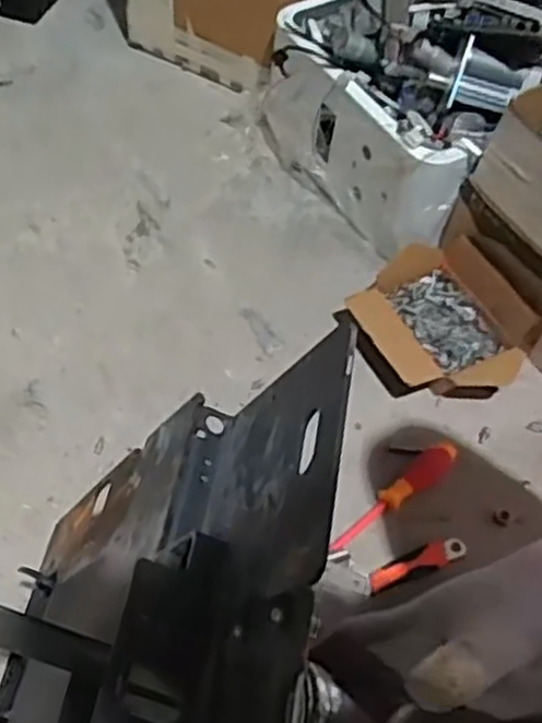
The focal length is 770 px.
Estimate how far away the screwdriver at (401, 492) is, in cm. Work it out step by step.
Edges: (335, 556), (451, 443)
Actual span across the view ≈ 18.7 cm
Span in pixels = √((451 − 335)² + (556 − 443)²) = 162 px
Depth = focal length × actual span ÷ span in pixels = 770 × 18.7 ÷ 162 = 88.9 cm
